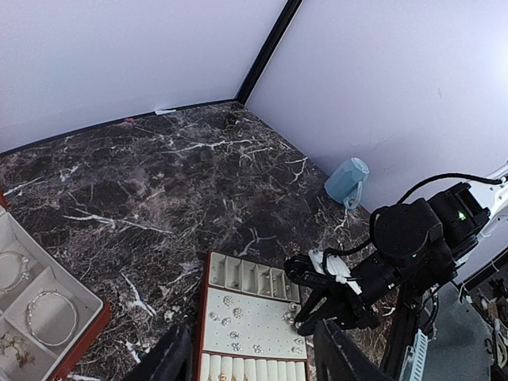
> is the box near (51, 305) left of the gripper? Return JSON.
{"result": true}
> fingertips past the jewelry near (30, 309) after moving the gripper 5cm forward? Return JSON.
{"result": false}
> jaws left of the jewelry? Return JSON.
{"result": false}
